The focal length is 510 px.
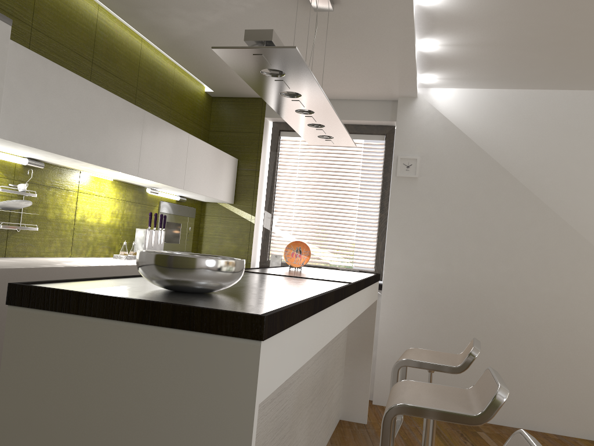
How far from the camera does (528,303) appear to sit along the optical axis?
4158 millimetres

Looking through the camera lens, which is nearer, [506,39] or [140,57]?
[506,39]

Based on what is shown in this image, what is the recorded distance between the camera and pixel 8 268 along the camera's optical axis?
2.15 meters

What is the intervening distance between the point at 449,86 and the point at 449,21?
1.26 meters

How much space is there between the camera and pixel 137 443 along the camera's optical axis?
1152 mm

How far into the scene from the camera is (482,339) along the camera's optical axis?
166 inches

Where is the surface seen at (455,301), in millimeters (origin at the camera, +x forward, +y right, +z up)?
(4294, 1319, -651)

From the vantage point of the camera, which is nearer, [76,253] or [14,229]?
[14,229]

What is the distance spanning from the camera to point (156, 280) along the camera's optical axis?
1388 mm

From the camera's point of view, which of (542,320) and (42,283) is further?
(542,320)

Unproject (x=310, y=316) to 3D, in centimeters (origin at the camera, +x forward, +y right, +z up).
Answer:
(155, 4, -28)

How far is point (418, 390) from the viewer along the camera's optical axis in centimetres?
212

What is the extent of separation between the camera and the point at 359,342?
3926mm

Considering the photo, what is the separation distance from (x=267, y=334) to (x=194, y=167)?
10.2ft

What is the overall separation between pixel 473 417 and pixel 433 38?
252cm

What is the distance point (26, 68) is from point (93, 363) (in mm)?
1698

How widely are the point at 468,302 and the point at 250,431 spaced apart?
3.53 meters

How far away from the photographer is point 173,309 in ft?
3.77

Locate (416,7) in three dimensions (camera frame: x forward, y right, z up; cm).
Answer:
(304, 71, 127)

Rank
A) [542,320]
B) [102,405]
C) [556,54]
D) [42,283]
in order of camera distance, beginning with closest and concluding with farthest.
[102,405] < [42,283] < [556,54] < [542,320]

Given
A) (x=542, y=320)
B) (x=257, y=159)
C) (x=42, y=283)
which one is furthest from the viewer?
(x=257, y=159)

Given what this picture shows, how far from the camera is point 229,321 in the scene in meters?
1.12

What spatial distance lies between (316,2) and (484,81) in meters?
2.03
